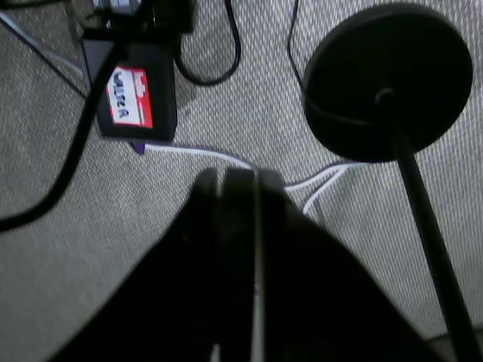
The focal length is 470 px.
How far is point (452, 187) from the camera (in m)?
0.683
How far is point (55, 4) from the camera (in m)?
0.499
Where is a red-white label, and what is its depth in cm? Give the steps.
Location: (130, 100)
Opposite edges: (124, 67), (132, 126)
Span in the image = sqrt((132 - 124)**2 + (126 - 67)**2) = 60 px
Physical span ~ 6.5 cm
Depth = focal length * physical span / span in the image = 470 * 6.5 / 60 = 50.9 cm
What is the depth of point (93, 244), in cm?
77.4
